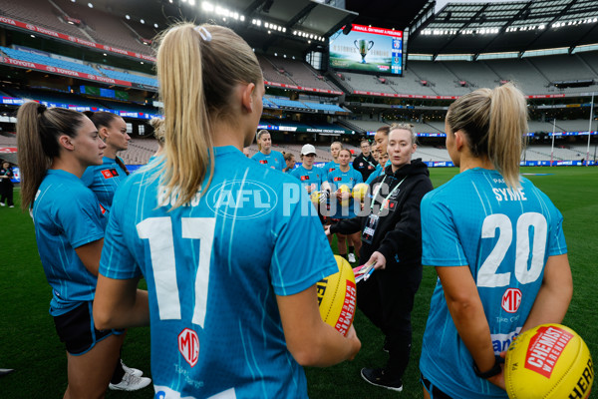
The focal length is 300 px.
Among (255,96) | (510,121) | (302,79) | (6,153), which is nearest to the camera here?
(255,96)

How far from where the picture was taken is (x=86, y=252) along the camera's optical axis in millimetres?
1729

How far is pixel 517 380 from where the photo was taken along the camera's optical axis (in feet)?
4.04

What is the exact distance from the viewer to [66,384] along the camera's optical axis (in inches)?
110

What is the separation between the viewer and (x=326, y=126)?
43.7 metres

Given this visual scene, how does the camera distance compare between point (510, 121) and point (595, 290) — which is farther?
point (595, 290)

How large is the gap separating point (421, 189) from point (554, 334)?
1469 mm

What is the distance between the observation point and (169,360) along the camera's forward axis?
3.19ft

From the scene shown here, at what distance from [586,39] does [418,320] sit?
6347 centimetres

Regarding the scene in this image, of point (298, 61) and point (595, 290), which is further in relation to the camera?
point (298, 61)

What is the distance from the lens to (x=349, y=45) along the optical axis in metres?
43.1

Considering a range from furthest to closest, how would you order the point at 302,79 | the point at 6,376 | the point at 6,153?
the point at 302,79
the point at 6,153
the point at 6,376

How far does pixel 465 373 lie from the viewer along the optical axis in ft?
4.53

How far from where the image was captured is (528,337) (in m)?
1.29

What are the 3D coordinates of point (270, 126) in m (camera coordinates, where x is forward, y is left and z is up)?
(37.19, 3.54, 9.13)

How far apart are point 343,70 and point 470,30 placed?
19.0 meters

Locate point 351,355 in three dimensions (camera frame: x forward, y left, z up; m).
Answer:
(1.05, -0.18, -0.55)

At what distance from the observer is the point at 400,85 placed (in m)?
49.8

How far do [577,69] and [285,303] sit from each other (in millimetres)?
67300

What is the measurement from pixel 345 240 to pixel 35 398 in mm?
5038

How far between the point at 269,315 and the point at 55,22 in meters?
34.9

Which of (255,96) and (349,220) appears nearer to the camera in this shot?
(255,96)

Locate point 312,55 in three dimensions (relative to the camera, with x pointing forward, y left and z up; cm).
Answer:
(4625, -209, 2233)
